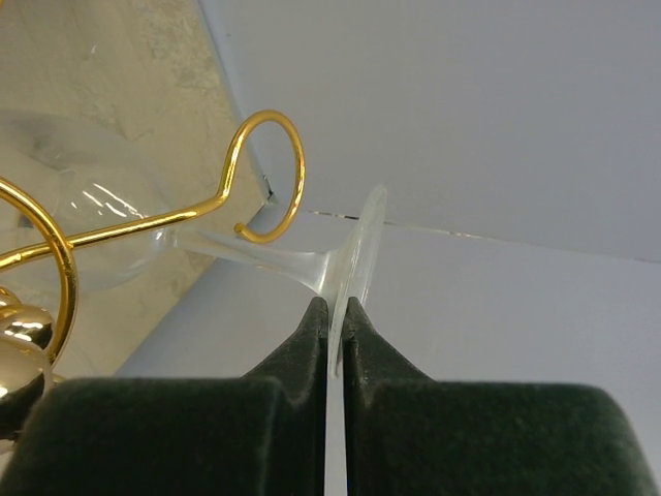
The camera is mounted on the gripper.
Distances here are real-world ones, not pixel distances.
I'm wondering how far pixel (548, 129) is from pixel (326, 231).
My estimate is 33.2 cm.

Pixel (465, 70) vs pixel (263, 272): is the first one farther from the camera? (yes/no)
No.

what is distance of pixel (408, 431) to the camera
Looks like 3.1 cm.

